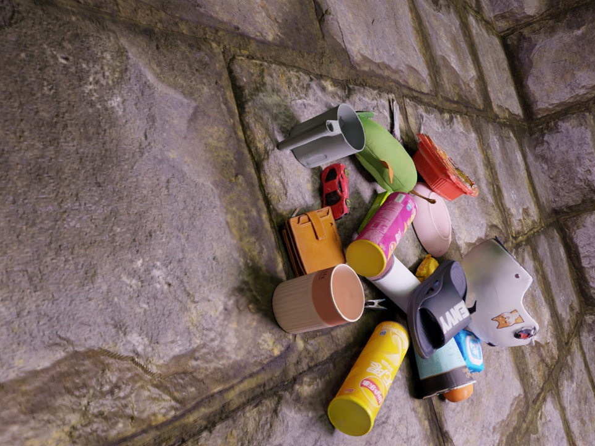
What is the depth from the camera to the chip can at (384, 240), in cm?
103.8
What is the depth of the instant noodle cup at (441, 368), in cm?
112.7
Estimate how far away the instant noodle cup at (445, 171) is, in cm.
140.7
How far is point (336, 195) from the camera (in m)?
0.979
